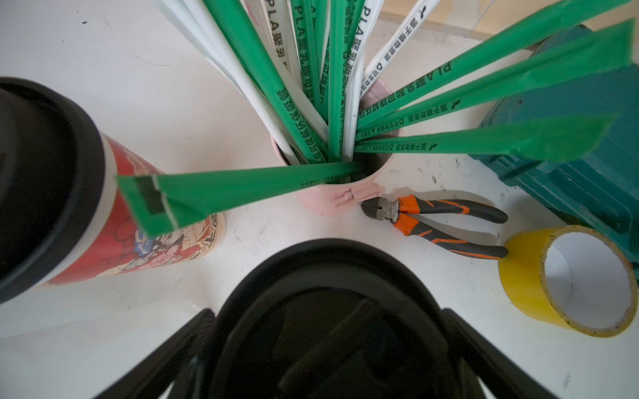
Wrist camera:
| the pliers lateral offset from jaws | right by 0.058 m |
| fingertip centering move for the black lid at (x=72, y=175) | left by 0.097 m, up by 0.056 m |
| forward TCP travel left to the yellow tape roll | 0.124 m |
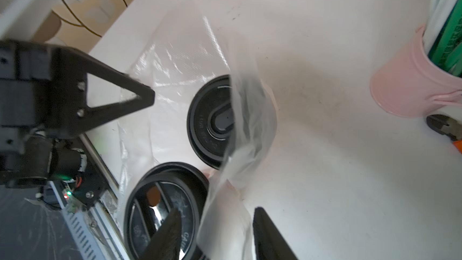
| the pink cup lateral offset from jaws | right by 0.243 m |
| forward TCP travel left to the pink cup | 0.154 m |
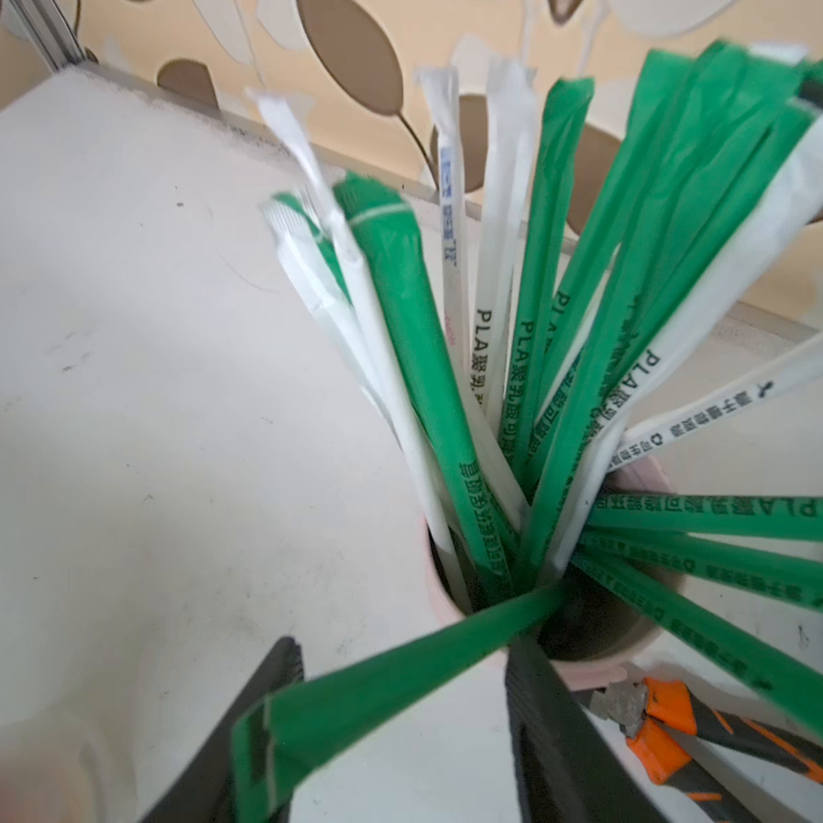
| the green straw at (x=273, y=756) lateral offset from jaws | left by 0.018 m |
